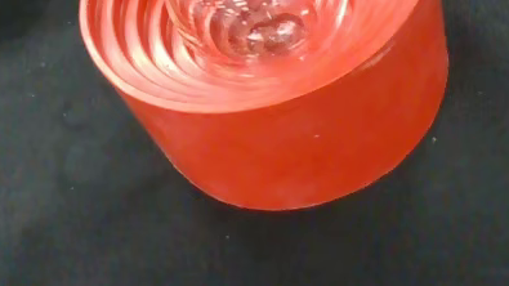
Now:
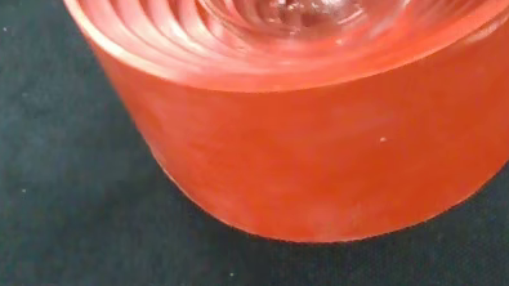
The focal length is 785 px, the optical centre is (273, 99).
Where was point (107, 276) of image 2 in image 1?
[139, 246]
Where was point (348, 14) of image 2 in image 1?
[297, 40]
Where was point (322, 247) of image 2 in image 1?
[291, 213]
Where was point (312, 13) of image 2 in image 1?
[270, 43]
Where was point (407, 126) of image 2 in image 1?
[334, 128]
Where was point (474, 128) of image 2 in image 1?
[385, 122]
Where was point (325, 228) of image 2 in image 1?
[290, 200]
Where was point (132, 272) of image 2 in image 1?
[157, 241]
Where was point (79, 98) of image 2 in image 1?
[105, 115]
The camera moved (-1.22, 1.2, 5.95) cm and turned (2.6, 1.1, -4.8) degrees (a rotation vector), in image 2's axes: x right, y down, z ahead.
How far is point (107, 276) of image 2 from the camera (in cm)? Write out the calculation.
Same point in image 1: (139, 246)
Lens distortion: small
Corrected for the turn = (139, 246) rotated by (-2.6, -1.1, 4.8) degrees = (109, 271)
Shift in y = 271 - 276 = -5 px, too small to triangulate
Depth by eye ≈ 16.1 cm
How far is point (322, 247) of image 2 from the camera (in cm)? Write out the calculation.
Same point in image 1: (291, 213)
Lens distortion: small
Corrected for the turn = (291, 213) rotated by (-2.6, -1.1, 4.8) degrees = (265, 250)
Shift in x = 265 - 322 = -57 px
Pixels from centre = 265 - 273 = -8 px
Depth = (focal length × move right - pixels from centre × move ahead) / shift = (785 × (-1.22) - (-8) × 5.95) / (-57) = (-957.7 - (-47.6)) / (-57) = -910.1 / (-57) = 16.0 cm
